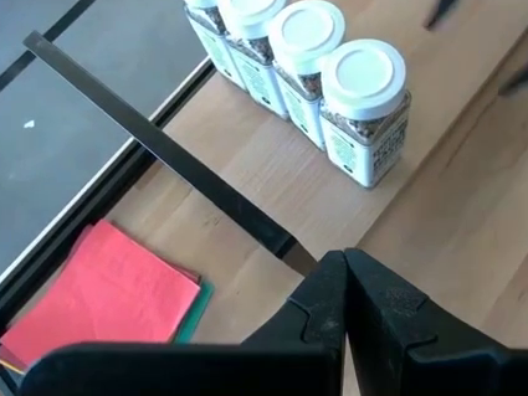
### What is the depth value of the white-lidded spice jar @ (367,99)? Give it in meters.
0.205 meters

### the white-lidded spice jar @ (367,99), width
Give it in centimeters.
5.0 centimeters

